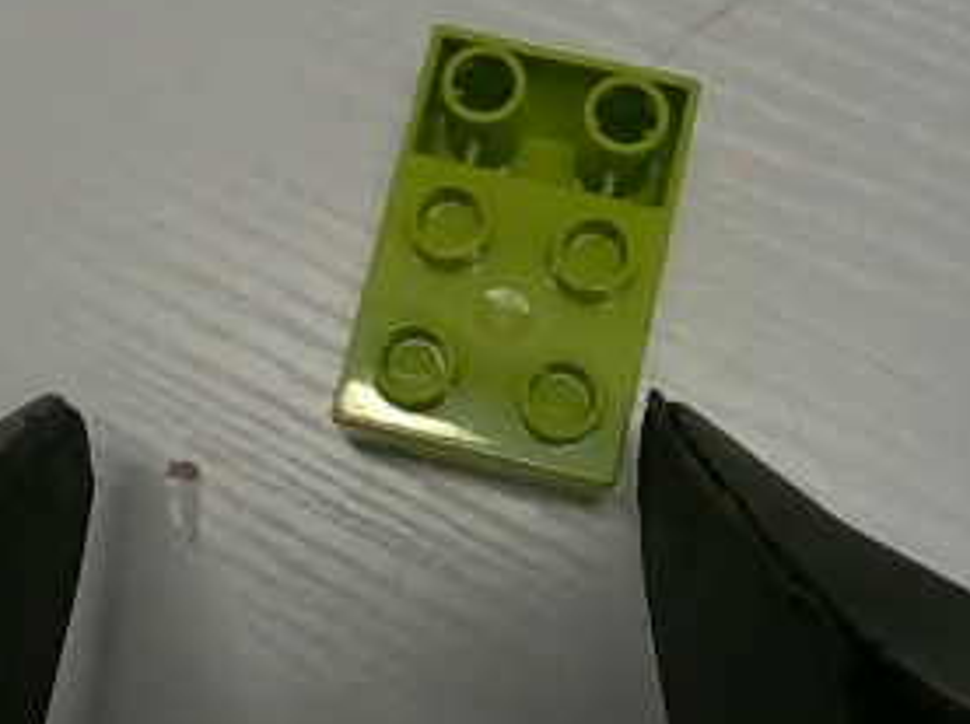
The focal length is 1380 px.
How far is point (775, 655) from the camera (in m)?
0.10
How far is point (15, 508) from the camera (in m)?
0.12
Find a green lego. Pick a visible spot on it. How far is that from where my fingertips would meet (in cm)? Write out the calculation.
Where the fingertips would meet: pixel (359, 435), depth ≈ 14.9 cm
Green lego: pixel (499, 341), depth ≈ 15.1 cm
Forward = object depth − fingertip depth = 15.1 − 14.9 = 0.2 cm
Right of the fingertips ≈ 1.5 cm
Down from the fingertips ≈ -1.0 cm
Distance = √(forward² + right² + down²) = √(0.2² + 1.5² + (-1.0)²) = 1.8 cm
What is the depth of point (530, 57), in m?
0.16
